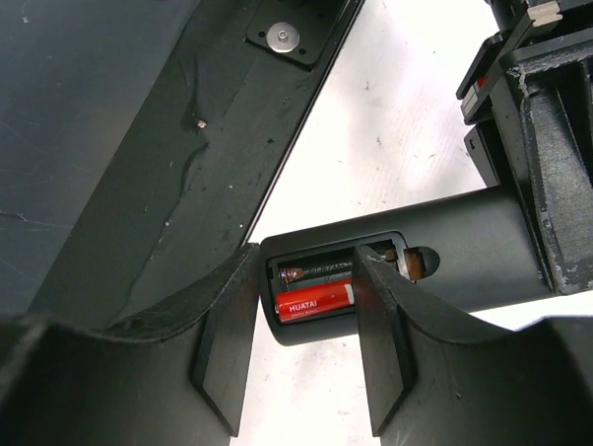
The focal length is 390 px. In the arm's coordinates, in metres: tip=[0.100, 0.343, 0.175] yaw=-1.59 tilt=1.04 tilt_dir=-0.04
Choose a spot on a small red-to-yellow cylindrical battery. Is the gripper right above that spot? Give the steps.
Small red-to-yellow cylindrical battery: pixel (322, 298)
Going straight down, the gripper lands at: (305, 257)
Offset right in the image ≈ 0.006 m
Offset up in the image ≈ -0.016 m
Image right, in the arm's axes = (cos(yaw), sin(yaw)) = (cos(-1.59), sin(-1.59)) = (-0.019, -1.000)
Image up, in the arm's axes = (-sin(yaw), cos(yaw)) = (1.000, -0.019)
Move = offset right * image right + offset up * image up = 0.006 * (-0.019, -1.000) + (-0.016) * (1.000, -0.019) = (-0.016, -0.006) m
Goal = tip + move = (0.100, 0.343) + (-0.016, -0.006) = (0.084, 0.337) m
Length of the move = sqrt((-0.016)^2 + (-0.006)^2) = 0.017 m
Lined up (within 0.02 m)? 0.017 < 0.02, so yes
